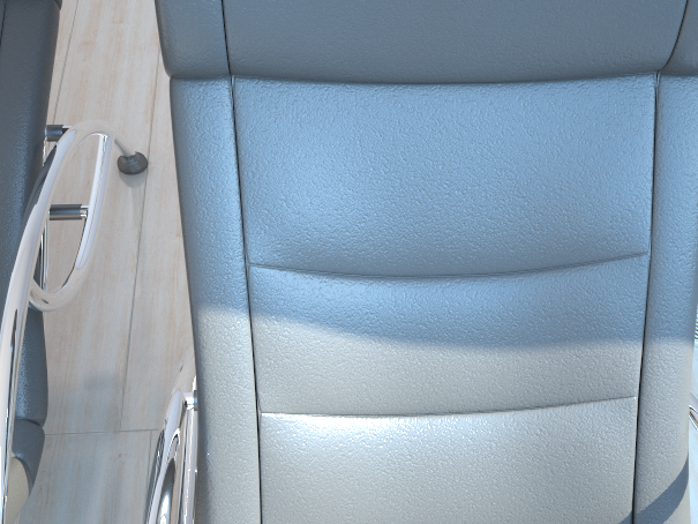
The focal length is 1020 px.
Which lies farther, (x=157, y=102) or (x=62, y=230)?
(x=157, y=102)

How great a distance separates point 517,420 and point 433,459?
0.13 metres

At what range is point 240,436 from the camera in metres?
1.35

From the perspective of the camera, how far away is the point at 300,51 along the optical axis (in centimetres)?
126

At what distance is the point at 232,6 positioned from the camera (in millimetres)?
1204

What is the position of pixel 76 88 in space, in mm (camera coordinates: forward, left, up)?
(2773, 727, 465)

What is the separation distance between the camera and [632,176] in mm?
1339

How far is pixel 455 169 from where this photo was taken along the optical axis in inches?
53.0

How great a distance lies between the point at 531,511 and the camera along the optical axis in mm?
1443

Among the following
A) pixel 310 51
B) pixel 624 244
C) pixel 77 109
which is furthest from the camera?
pixel 77 109

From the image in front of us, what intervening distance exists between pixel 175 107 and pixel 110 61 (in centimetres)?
165

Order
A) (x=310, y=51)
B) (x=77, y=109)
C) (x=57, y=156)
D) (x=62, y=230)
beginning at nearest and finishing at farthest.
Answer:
(x=310, y=51) < (x=57, y=156) < (x=62, y=230) < (x=77, y=109)

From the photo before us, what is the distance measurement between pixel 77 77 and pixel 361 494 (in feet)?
5.82

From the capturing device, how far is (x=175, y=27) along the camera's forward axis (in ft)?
3.96

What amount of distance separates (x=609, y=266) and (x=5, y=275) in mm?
977

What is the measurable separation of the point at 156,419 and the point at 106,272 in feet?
1.37

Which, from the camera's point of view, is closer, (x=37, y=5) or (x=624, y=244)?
(x=624, y=244)

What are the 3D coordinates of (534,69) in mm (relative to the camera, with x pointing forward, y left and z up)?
(1311, -241, 249)

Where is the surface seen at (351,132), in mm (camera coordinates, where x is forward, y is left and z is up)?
(1329, -3, 169)

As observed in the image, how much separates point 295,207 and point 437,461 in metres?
0.41

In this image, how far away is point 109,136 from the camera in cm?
221

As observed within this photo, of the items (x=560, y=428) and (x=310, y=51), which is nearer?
(x=310, y=51)

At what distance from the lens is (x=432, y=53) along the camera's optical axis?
4.22 feet
